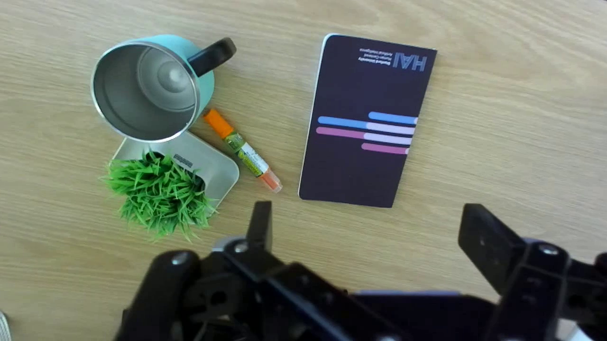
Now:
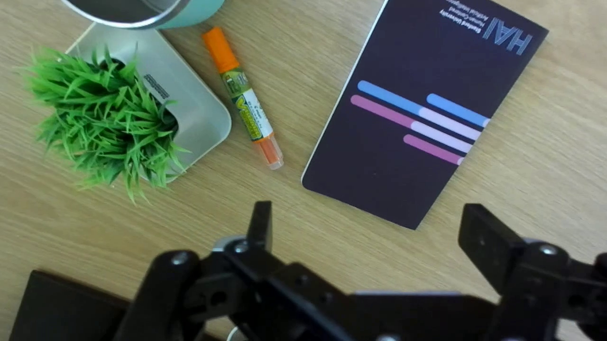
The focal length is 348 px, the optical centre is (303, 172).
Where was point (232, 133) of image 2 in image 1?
[241, 175]
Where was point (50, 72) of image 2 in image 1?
[118, 174]
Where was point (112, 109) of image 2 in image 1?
[162, 186]
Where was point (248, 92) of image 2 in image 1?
[245, 145]
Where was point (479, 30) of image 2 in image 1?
[389, 63]
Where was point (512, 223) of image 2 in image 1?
[462, 183]
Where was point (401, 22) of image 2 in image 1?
[334, 72]
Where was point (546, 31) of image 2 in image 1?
[435, 51]
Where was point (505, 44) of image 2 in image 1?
[410, 67]
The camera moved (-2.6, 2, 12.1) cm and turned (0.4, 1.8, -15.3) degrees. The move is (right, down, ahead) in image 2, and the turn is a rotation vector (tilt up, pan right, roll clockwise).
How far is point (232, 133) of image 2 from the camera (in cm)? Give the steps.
Same point in image 1: (241, 175)
Lens distortion: small
Corrected for the turn = (241, 175) rotated by (-0.4, -1.8, 15.3) degrees = (231, 159)
Shift in y = 159 - 133 = 26 px
Pixels from centre = 159 - 172 = -13 px
Depth = (focal length * move down - pixels from centre * move ahead) / shift = (348 * 2 - (-13) * 12.1) / 26 = (696 - (-157.3)) / 26 = 853.3 / 26 = 32.8 cm
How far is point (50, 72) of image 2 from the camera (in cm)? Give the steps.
Same point in image 1: (118, 174)
Lens distortion: small
Corrected for the turn = (118, 174) rotated by (-0.4, -1.8, 15.3) degrees = (110, 125)
Shift in x = 110 - 50 = 60 px
Pixels from centre = 110 - 303 = -193 px
Depth = (focal length * move right - pixels from centre * move ahead) / shift = (348 * (-2.6) - (-193) * 12.1) / 60 = (-904.8 - (-2335.3)) / 60 = 1430.5 / 60 = 23.8 cm
